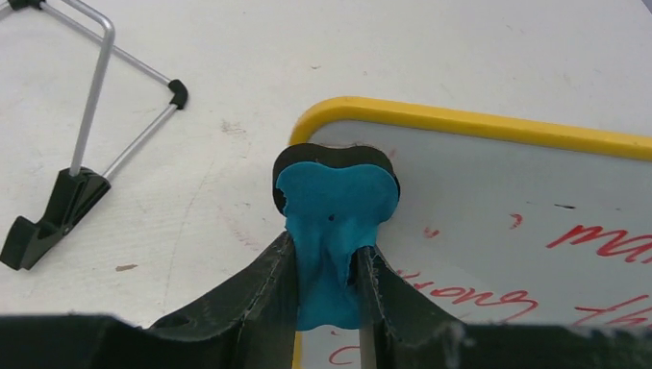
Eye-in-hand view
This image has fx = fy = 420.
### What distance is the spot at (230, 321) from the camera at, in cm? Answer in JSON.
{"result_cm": 7.4}

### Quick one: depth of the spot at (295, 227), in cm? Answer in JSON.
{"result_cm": 13.1}

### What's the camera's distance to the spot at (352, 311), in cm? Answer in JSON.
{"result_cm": 14.1}

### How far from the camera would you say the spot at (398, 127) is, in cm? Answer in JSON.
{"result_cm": 12.8}

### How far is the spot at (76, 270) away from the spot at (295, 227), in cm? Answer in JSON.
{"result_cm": 20.5}

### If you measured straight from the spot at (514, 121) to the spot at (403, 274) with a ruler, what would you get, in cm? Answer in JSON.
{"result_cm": 7.9}

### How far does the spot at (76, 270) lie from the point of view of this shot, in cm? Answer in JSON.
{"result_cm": 26.6}

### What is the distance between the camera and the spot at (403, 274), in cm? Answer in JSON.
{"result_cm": 17.3}

